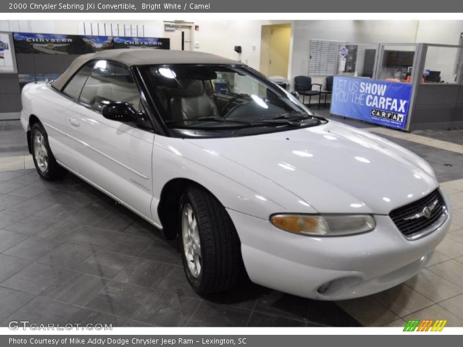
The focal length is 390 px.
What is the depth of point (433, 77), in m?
7.67
